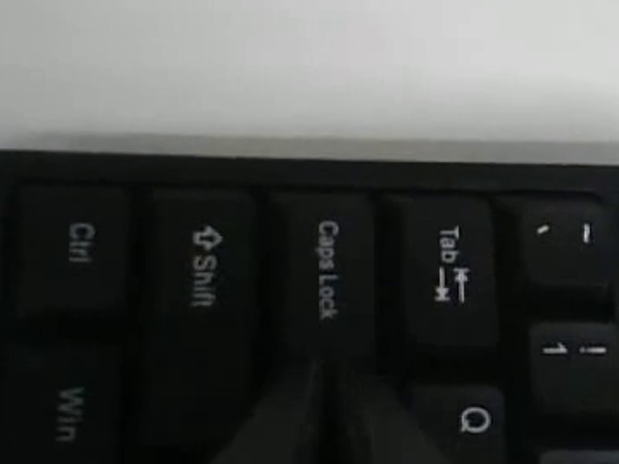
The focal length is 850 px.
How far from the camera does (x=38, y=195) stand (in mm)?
130

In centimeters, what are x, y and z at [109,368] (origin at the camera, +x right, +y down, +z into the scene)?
(-2.9, 2.0, 12.4)

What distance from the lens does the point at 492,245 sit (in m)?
0.134

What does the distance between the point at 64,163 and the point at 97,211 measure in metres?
0.011

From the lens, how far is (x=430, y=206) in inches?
5.29

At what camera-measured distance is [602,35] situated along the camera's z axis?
169 millimetres

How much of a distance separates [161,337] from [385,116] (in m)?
0.062

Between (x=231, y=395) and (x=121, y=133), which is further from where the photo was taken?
(x=121, y=133)

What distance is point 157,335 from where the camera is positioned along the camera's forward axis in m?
0.125

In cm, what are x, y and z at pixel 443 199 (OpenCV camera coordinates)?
(2.1, -0.5, 13.5)

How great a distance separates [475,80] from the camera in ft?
0.535

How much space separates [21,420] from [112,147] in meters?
0.052

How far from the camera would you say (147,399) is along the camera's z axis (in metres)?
0.123

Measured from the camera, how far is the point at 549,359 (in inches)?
5.11

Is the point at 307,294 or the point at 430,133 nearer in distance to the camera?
the point at 307,294

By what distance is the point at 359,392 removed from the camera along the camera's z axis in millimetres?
103

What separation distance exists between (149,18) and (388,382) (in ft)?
0.265

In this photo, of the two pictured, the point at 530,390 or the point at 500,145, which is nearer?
the point at 530,390

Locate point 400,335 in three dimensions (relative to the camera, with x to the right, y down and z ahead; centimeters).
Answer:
(1.4, 1.6, 12.9)

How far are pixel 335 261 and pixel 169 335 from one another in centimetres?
2.7

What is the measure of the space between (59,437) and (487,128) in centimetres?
9.3
